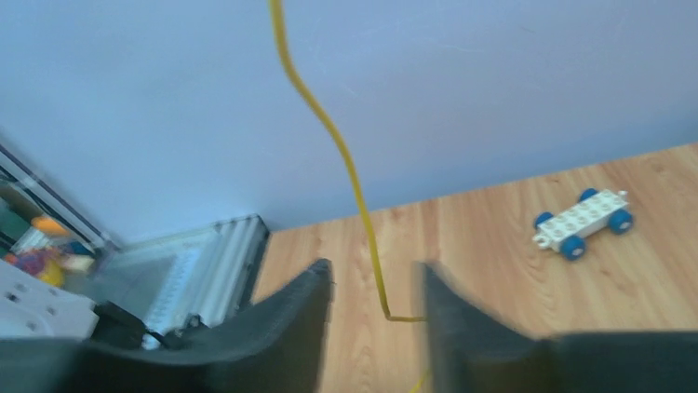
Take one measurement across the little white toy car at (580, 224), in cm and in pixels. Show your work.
True size ≈ 11.2 cm
Opposite edges: (539, 246), (626, 200)
Size in the image = √((626 - 539)² + (246 - 200)²) = 98 px
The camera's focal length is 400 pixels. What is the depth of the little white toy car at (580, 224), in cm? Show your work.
Depth = focal length × true size / size in the image = 400 × 11.2 / 98 = 45.7 cm
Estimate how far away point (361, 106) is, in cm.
53.8
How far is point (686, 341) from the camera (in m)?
0.033
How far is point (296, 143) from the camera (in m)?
0.581
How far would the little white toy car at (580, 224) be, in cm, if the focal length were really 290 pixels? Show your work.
Depth = focal length × true size / size in the image = 290 × 11.2 / 98 = 33.1 cm
